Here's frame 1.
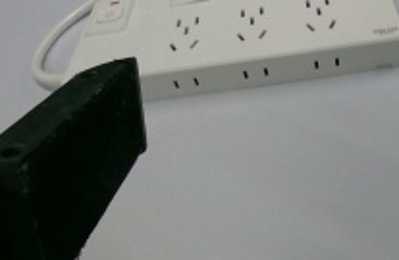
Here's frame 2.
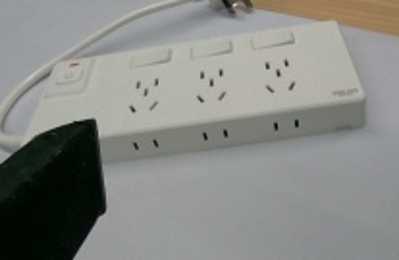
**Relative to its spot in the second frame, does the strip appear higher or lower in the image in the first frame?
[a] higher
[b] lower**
a

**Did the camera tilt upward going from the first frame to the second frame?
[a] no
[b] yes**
b

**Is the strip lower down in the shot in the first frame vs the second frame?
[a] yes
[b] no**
b

